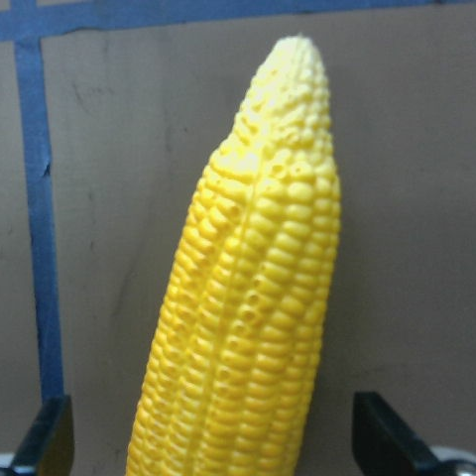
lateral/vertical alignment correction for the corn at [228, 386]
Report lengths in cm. Right by 0.2 cm, up by 2.5 cm
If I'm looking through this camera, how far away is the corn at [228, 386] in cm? 11.6 cm
